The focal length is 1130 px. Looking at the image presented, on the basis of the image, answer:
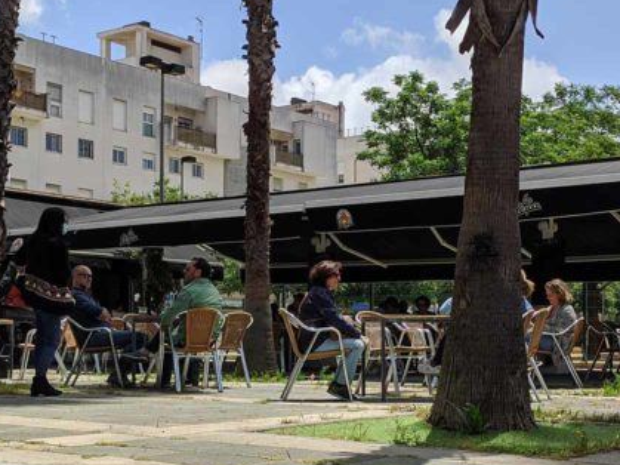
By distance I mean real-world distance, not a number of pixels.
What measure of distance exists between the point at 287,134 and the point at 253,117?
5219 cm

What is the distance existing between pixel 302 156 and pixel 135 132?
48.9 ft

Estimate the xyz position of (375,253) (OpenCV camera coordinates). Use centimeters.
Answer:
(96, 32, 1677)

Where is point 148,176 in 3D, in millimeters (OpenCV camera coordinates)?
(-7950, -2745, 56088)

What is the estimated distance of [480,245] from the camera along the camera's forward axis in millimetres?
6585

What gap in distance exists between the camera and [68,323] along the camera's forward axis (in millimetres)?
12503

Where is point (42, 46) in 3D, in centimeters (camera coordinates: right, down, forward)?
(-1183, -821, 5016)

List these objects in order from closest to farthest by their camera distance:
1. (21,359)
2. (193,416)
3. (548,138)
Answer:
(193,416) → (21,359) → (548,138)

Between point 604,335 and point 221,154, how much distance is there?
48710 millimetres

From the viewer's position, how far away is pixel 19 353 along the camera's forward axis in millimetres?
18154

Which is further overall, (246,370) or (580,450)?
(246,370)

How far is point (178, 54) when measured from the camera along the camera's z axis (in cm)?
6816

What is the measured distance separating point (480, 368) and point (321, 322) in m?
3.56

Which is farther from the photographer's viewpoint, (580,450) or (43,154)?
(43,154)

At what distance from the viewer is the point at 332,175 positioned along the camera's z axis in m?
71.2

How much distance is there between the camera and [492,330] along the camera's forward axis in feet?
21.5

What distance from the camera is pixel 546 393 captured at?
33.4 ft

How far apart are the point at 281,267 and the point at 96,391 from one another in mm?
7800

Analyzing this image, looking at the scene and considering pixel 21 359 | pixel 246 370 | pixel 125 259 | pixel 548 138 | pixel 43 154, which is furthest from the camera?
pixel 43 154

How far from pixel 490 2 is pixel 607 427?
9.12 ft

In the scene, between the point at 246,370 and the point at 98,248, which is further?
the point at 98,248

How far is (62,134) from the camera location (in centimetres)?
5123

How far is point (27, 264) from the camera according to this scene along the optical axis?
10.6 meters
